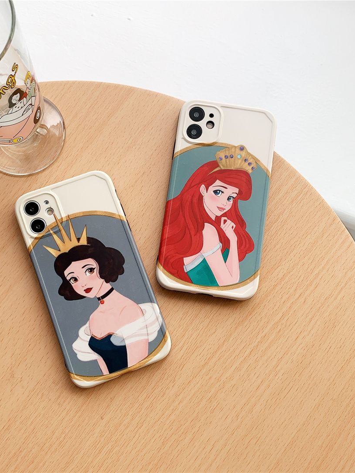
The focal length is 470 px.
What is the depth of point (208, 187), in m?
0.36
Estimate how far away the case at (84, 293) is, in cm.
35.8
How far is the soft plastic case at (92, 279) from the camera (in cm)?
35.8
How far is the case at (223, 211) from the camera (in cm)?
36.9
